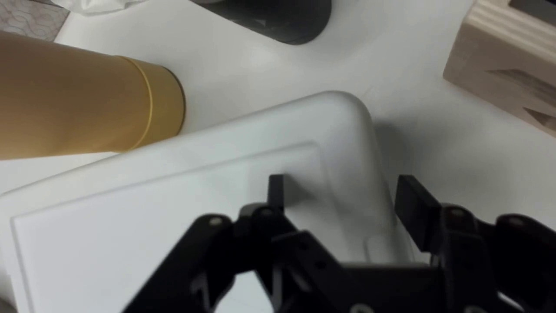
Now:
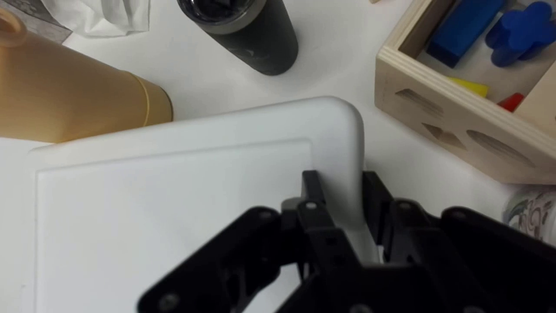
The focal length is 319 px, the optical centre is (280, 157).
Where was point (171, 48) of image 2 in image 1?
[175, 19]
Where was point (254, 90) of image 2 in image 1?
[278, 65]
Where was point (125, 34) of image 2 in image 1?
[123, 7]
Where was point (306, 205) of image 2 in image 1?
on the gripper
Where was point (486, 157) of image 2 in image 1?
out of view
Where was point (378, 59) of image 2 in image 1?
[466, 24]
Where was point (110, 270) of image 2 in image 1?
out of view
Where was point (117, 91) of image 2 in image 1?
[107, 87]
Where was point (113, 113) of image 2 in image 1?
[106, 116]
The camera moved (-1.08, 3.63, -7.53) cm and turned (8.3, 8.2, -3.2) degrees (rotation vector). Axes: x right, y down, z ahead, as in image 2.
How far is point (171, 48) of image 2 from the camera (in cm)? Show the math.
Match in image 1: (175, 19)
Lens distortion: small
Without the rotation = (175, 19) rotated by (-8.3, -8.2, 3.2) degrees = (136, 58)
Parallax in x = 136 - 171 = -35 px
Pixels from centre = 136 - 280 = -144 px
Depth = (focal length * move right - pixels from centre * move ahead) / parallax = (319 * (-1.08) - (-144) * (-7.53)) / (-35) = (-344.52 - 1084.32) / (-35) = -1428.84 / (-35) = 40.8 cm
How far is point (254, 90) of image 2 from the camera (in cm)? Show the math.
Match in image 1: (278, 65)
Lens distortion: small
Without the rotation = (278, 65) rotated by (-8.3, -8.2, 3.2) degrees = (236, 112)
Parallax in y = 112 - 90 = 22 px
Pixels from centre = 112 - 157 = -45 px
Depth = (focal length * move down - pixels from centre * move ahead) / parallax = (319 * 3.63 - (-45) * (-7.53)) / 22 = (1157.97 - 338.85) / 22 = 819.12 / 22 = 37.2 cm
